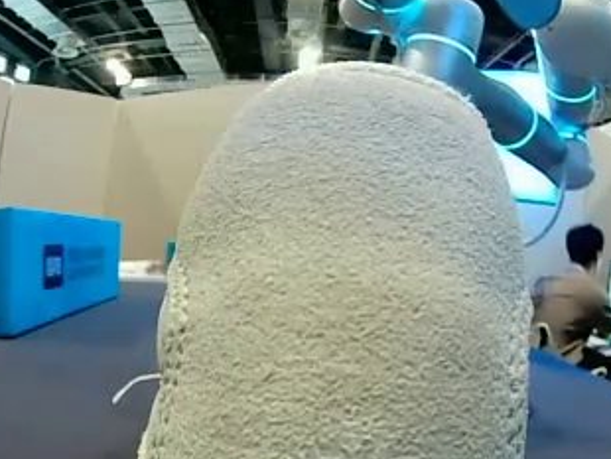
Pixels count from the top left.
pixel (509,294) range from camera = 7 cm
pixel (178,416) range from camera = 6 cm
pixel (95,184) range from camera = 263 cm
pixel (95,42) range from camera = 563 cm
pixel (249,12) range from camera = 549 cm
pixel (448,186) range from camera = 7 cm
